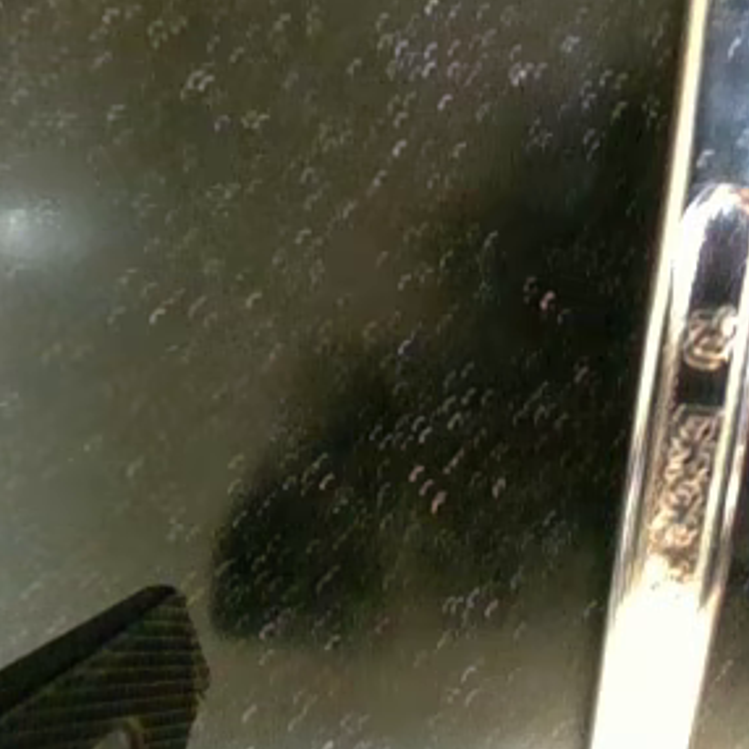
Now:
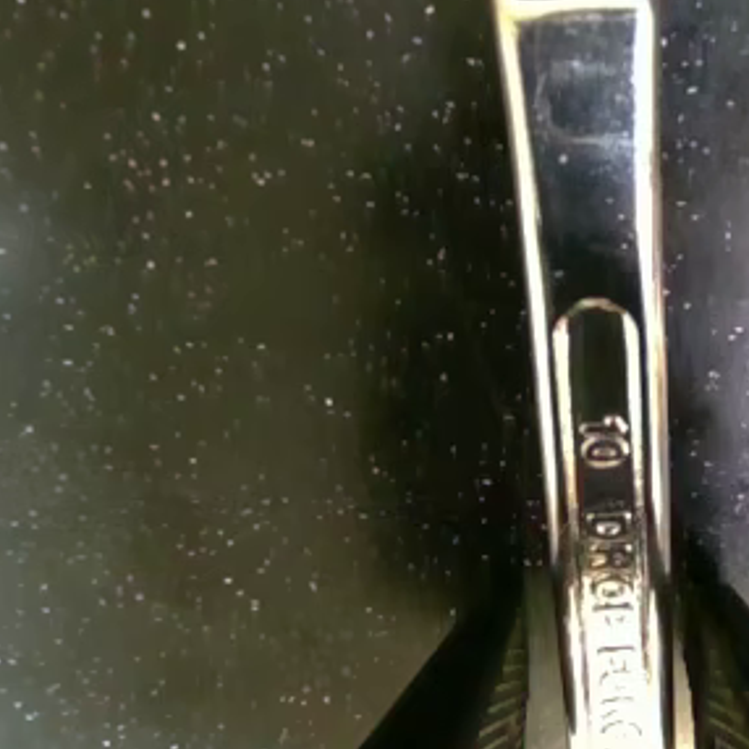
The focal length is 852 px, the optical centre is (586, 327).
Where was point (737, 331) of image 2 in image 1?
out of view
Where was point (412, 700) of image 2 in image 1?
on the gripper
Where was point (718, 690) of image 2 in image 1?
on the gripper
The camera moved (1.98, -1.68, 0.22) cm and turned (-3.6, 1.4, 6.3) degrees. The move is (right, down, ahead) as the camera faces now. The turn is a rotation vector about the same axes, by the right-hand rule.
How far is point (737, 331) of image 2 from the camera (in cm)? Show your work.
Same point in image 1: out of view, so can't triangulate
Depth ~ 8.8 cm
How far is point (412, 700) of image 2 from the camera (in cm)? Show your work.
Same point in image 1: it moves with the camera, so can't triangulate
Depth ~ 7.3 cm
